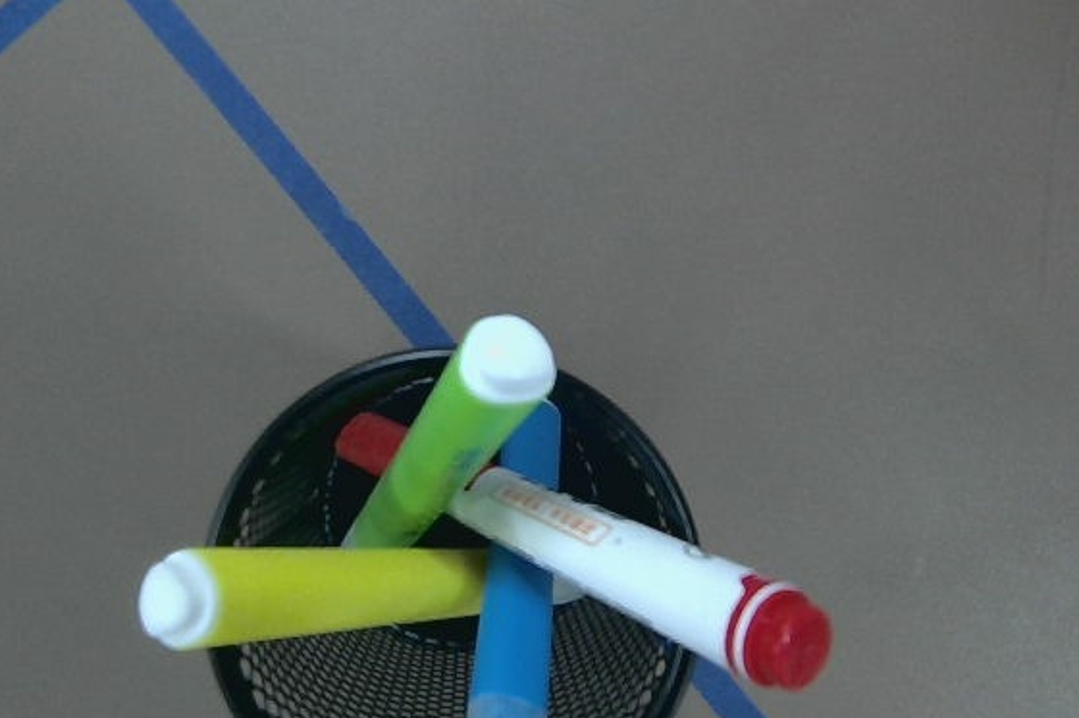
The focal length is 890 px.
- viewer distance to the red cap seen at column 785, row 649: 0.13 metres.
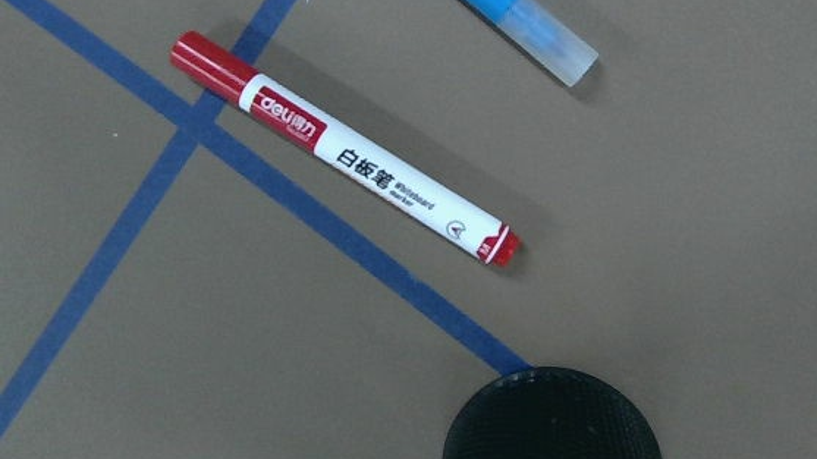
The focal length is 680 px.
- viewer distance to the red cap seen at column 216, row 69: 0.25 metres.
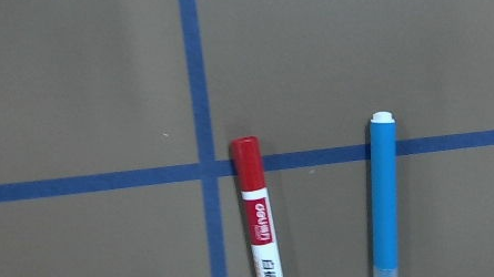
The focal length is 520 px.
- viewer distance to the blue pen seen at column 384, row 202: 0.32 metres.
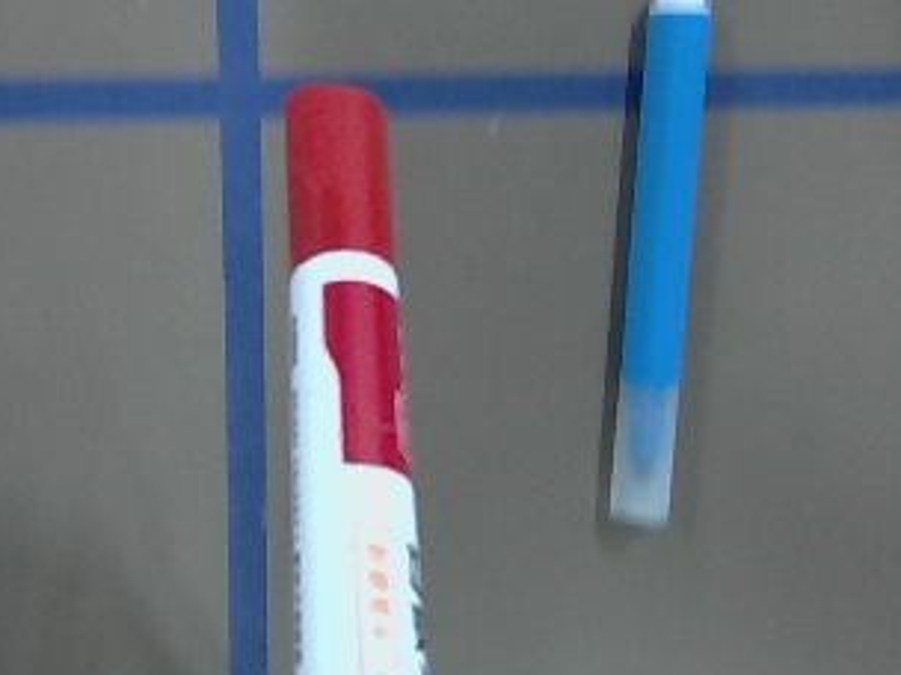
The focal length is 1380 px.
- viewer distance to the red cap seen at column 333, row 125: 0.18 metres.
